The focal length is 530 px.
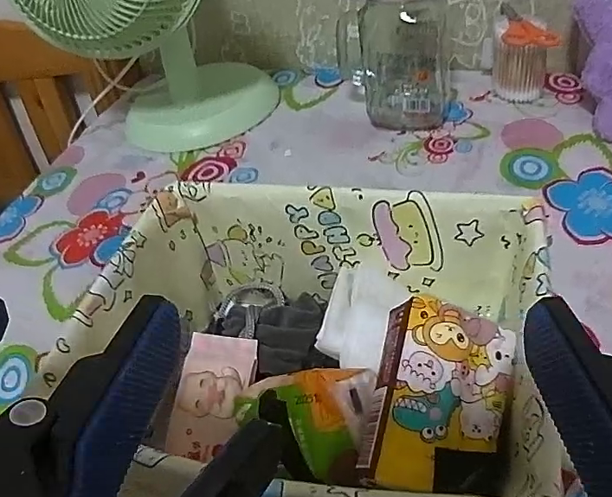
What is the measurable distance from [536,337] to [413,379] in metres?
0.080

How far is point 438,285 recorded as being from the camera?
0.272 m

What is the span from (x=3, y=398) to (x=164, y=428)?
13.4cm

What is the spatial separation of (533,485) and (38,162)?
93.1 centimetres

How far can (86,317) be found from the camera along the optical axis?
0.223 m

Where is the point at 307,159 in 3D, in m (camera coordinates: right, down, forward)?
(0.001, -0.078, 0.463)

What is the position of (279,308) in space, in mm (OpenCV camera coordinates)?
(-14, 32, 285)

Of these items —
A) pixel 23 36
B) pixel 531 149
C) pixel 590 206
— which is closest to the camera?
pixel 590 206

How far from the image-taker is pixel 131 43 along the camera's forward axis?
426 millimetres

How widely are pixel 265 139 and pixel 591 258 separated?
31.2 centimetres

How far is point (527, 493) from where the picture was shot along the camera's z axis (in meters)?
0.143

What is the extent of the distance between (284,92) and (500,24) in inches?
9.59

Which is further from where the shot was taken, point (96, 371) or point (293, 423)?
point (293, 423)

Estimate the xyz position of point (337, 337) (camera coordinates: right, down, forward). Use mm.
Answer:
(12, 37, 220)

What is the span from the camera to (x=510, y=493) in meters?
0.162

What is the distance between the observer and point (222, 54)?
2.068 feet

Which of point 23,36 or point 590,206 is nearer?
point 590,206

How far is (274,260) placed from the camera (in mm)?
292

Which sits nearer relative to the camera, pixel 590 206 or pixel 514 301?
pixel 514 301

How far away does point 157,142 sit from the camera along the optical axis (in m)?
0.513

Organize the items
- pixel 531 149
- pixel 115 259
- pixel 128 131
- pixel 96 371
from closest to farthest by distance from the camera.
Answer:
pixel 96 371 → pixel 115 259 → pixel 531 149 → pixel 128 131

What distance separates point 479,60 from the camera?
545mm

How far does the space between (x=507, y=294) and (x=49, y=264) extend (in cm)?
34.9
